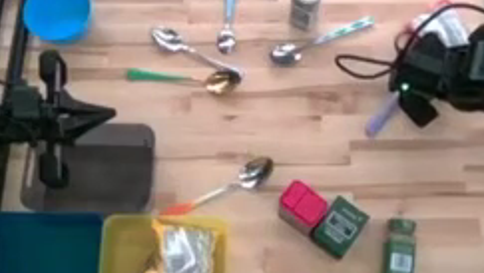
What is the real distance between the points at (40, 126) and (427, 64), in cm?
53.4
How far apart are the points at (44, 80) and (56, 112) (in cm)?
4.9
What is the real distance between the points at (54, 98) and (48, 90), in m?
0.014
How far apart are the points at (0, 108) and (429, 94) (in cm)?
59.4
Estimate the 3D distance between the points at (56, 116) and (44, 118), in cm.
1.6
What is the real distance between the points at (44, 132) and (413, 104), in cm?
55.8
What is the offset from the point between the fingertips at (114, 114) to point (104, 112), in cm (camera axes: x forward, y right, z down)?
-0.7, -1.3, -0.3
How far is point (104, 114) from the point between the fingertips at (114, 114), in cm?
1.5
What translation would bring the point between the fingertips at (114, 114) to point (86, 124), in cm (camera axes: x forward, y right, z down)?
-1.8, -3.5, 1.2
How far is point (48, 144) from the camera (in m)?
0.868
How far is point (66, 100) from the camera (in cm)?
87.3
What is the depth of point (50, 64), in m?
0.883
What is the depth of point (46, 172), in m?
0.830
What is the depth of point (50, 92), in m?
0.882
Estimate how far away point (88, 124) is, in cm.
87.4
